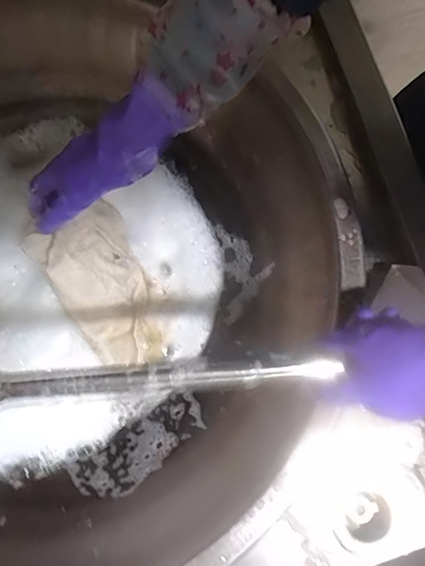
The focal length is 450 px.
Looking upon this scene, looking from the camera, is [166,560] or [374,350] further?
[166,560]

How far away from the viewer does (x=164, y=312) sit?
672 mm

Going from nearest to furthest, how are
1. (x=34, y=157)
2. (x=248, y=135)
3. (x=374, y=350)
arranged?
1. (x=374, y=350)
2. (x=248, y=135)
3. (x=34, y=157)

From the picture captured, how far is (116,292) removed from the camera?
2.127 feet

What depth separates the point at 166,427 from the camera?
24.30 inches

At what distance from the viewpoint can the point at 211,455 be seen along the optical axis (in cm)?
54.7

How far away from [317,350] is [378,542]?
0.271m

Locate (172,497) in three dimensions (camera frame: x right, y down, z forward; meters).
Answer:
(-0.048, 0.257, 0.530)

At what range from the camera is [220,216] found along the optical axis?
26.97 inches

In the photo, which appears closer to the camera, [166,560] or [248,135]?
[166,560]

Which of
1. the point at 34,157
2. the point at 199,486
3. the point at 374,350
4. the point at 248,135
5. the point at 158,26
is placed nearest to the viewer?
the point at 374,350

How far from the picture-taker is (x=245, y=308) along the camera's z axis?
0.639m

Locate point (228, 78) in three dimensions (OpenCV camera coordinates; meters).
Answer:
(0.016, -0.203, 0.451)

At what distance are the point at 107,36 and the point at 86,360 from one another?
0.458 metres

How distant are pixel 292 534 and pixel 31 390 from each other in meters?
0.334

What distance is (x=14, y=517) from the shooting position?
559 mm

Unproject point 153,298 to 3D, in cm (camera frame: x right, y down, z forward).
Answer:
(-9.0, 2.4, 68.4)

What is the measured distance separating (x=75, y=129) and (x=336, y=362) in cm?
56.3

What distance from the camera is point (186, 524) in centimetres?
48.6

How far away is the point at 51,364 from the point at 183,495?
26.7 centimetres

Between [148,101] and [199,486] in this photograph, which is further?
[199,486]

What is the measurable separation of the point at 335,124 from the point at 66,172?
0.357 metres

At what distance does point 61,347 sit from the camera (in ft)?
2.098
